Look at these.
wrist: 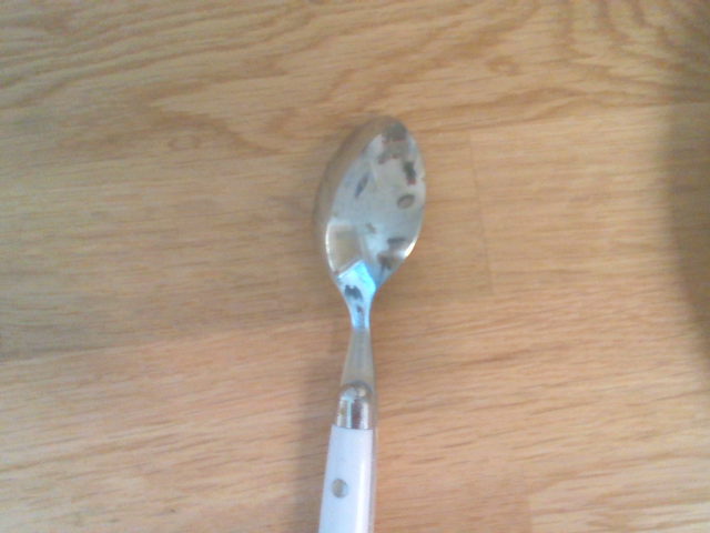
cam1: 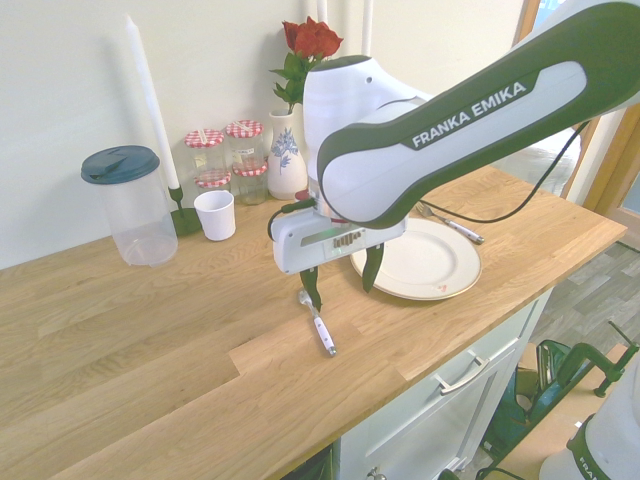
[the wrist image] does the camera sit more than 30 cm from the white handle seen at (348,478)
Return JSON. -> {"estimate": false}
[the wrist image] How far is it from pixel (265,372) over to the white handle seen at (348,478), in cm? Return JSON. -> {"estimate_cm": 3.9}
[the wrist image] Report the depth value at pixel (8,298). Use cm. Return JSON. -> {"estimate_cm": 19.9}
